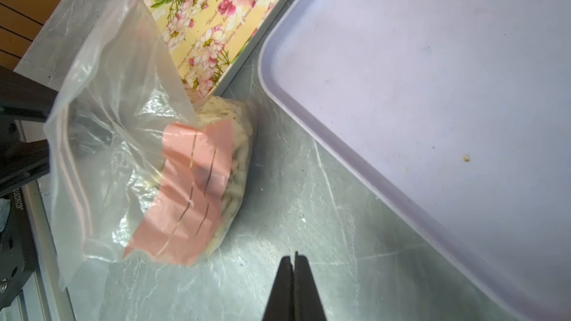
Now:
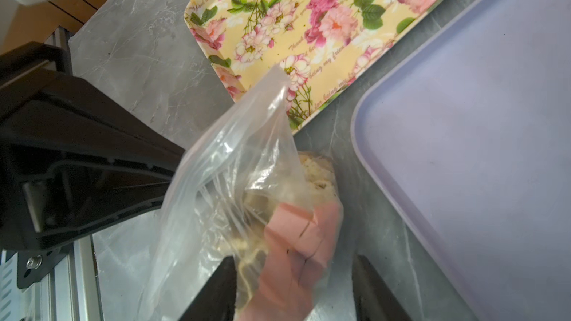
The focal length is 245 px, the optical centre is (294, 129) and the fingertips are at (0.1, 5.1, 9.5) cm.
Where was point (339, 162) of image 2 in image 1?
[259, 105]
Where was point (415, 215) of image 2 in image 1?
[318, 127]
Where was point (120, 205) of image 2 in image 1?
[30, 161]
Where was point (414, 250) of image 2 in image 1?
[323, 157]
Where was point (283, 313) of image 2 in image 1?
[189, 212]
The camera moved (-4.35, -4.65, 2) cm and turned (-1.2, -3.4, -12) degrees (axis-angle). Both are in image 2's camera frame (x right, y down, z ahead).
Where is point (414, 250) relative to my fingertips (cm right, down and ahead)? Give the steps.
In image 1: (323, 157)
Lens distortion: small
Corrected for the turn = (323, 157) rotated by (1.2, 3.4, 12) degrees = (332, 159)
Disparity in y = 159 - 250 = -91 px
Pixels from centre = 159 - 129 = 30 px
Depth = (focal length · move down - pixels from centre · move ahead) / disparity = (245 · (-4.65) - 30 · 2) / (-91) = (-1139.25 - 60) / (-91) = -1199.25 / (-91) = 13.2 cm
Right of the camera ≈ 6.5 cm
Down from the camera ≈ 6.1 cm
Offset = (right, down, depth) - fingertips = (6.5, 6.1, 13.2) - (0.1, 5.1, 9.5) = (6.4, 1.0, 3.7) cm
Is that point where the fingertips would close? no
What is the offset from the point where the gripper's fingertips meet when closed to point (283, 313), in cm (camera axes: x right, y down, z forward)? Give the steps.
In image 1: (189, 212)
Lens distortion: small
Corrected for the turn = (189, 212) rotated by (1.2, 3.4, 12) degrees = (192, 183)
Disparity in y = 183 - 313 = -130 px
Pixels from centre = 183 - 129 = 54 px
Depth = (focal length · move down - pixels from centre · move ahead) / disparity = (245 · (-4.65) - 54 · 2) / (-130) = (-1139.25 - 108) / (-130) = -1247.25 / (-130) = 9.6 cm
Right of the camera ≈ -0.4 cm
Down from the camera ≈ 6.7 cm
Offset = (right, down, depth) - fingertips = (-0.4, 6.7, 9.6) - (0.1, 5.1, 9.5) = (-0.5, 1.6, 0.1) cm
Is that point where the fingertips would close? maybe
